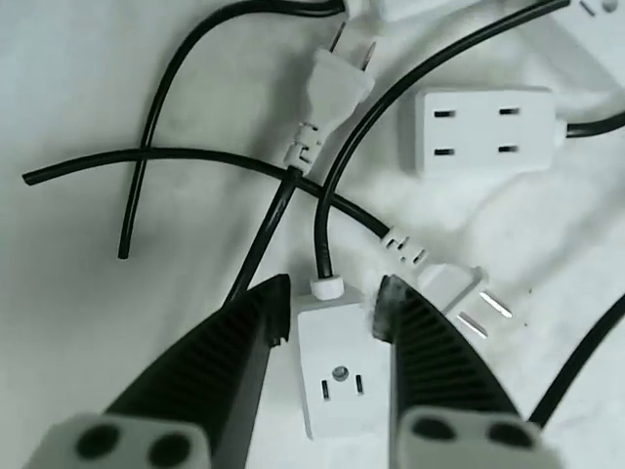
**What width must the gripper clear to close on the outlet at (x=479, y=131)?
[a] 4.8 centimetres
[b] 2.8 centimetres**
[b] 2.8 centimetres

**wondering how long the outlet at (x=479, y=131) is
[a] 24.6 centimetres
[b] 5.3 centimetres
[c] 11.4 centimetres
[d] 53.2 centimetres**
[b] 5.3 centimetres

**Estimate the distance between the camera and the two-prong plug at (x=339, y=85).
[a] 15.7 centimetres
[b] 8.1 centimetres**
[a] 15.7 centimetres

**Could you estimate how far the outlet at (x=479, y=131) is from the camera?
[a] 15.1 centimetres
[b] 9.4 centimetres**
[a] 15.1 centimetres

